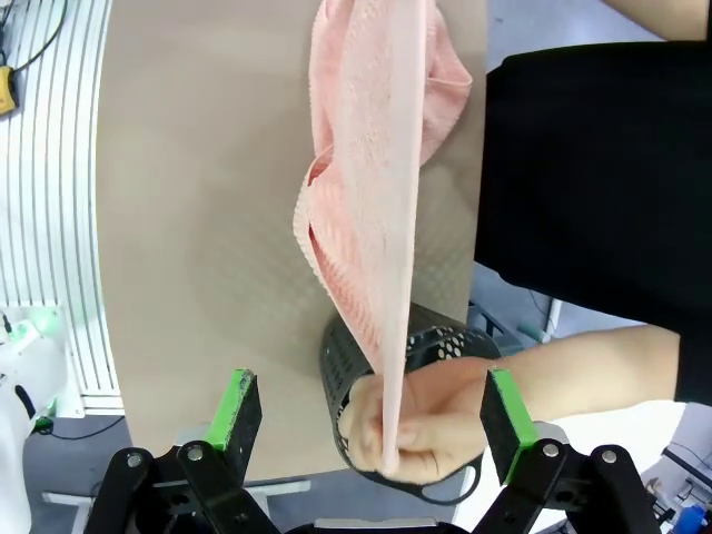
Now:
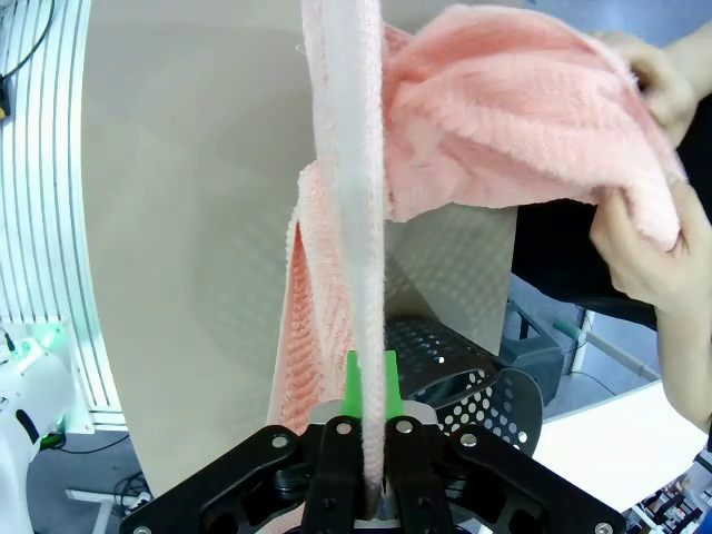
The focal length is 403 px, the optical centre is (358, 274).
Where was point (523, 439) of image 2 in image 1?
hidden
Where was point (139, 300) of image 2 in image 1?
[143, 279]
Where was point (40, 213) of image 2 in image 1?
[44, 201]
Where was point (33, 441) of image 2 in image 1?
[30, 416]
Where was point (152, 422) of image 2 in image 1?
[147, 397]
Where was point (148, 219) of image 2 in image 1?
[155, 205]
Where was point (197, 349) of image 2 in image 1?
[193, 326]
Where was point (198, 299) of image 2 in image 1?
[197, 279]
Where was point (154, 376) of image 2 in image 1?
[151, 352]
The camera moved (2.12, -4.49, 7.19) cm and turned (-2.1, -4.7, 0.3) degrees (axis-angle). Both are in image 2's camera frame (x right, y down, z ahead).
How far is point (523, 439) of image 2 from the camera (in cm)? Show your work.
Match in image 1: hidden, so can't triangulate
Depth ~ 46.8 cm
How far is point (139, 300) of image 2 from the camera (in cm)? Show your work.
Match in image 1: (143, 279)
Lens distortion: too large to triangulate
Depth ~ 47.4 cm
